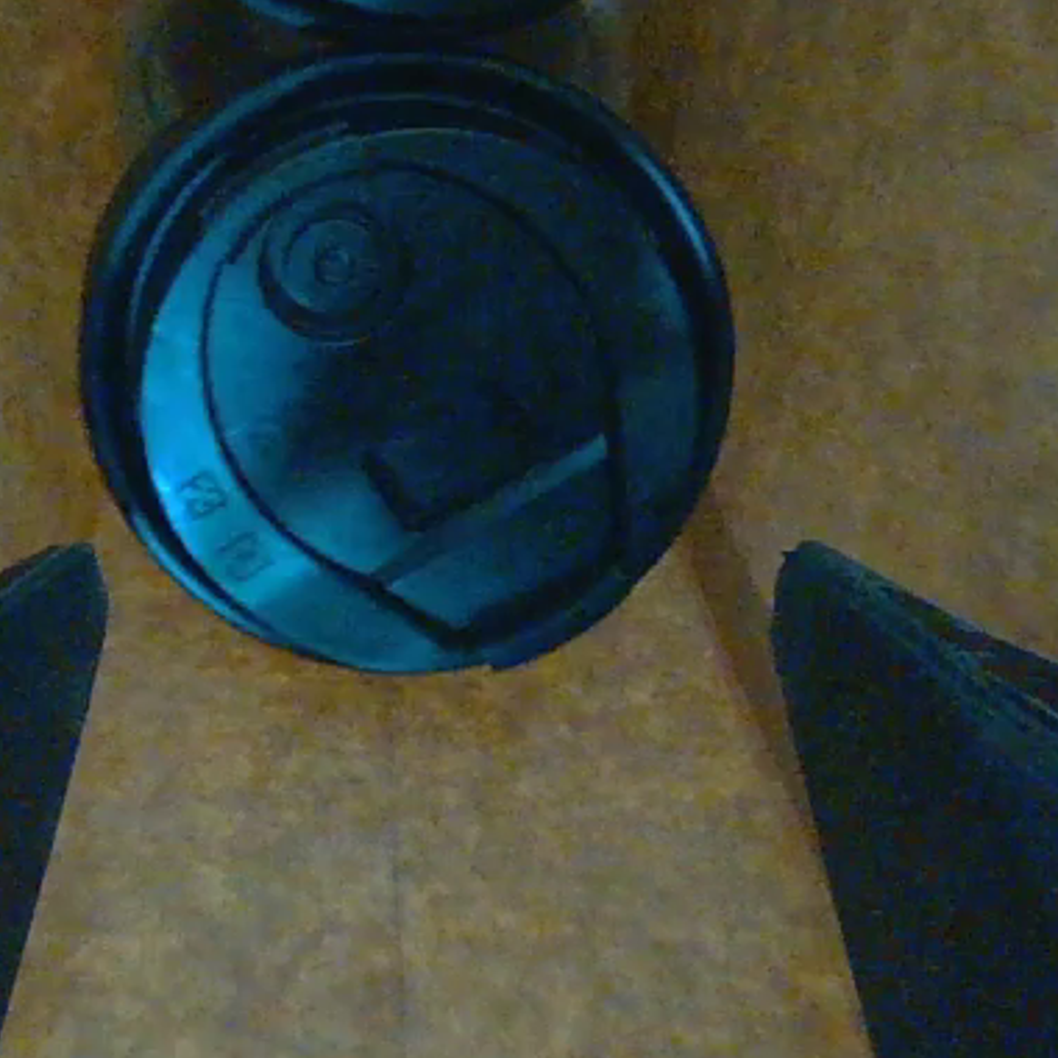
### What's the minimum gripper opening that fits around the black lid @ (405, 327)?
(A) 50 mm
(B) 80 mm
B

